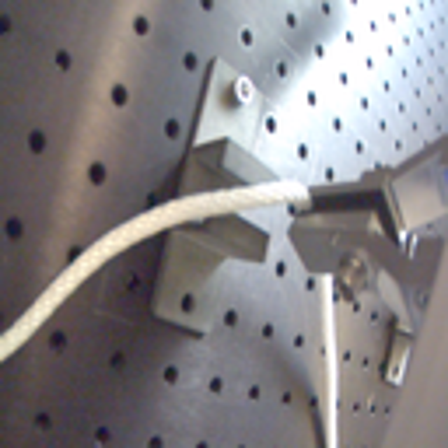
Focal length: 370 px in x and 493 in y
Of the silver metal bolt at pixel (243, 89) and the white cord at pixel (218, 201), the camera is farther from the silver metal bolt.
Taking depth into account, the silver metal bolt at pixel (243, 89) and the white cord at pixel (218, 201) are 6 cm apart.
